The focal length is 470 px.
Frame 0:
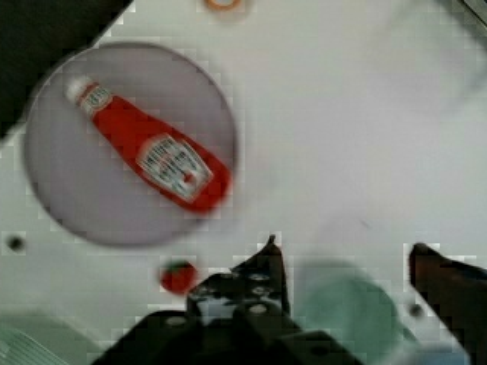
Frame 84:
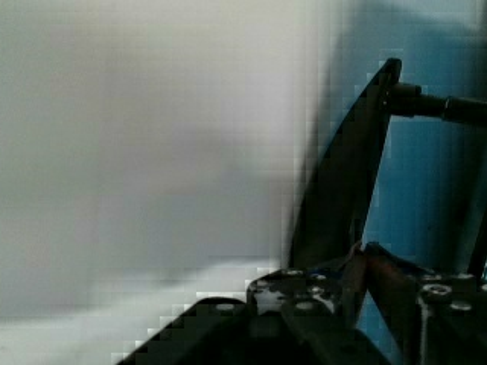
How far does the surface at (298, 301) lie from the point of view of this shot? Roughly 11.2 centimeters from the viewpoint.
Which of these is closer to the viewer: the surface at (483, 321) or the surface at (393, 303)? The surface at (483, 321) is closest.
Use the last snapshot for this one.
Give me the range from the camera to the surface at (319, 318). Around 9.5 centimeters.
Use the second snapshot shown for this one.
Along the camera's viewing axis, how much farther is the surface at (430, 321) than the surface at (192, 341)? Roughly 2.6 centimeters farther from the camera.
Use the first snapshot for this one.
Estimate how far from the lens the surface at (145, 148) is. Its depth is about 53.7 centimeters.
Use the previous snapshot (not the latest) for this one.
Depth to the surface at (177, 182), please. It's about 54.1 centimeters away.
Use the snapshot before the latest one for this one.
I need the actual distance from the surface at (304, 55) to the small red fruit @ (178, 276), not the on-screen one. It comes to 31.4 centimeters.
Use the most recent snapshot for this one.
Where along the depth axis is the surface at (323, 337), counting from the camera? Depth: 8.6 centimeters.
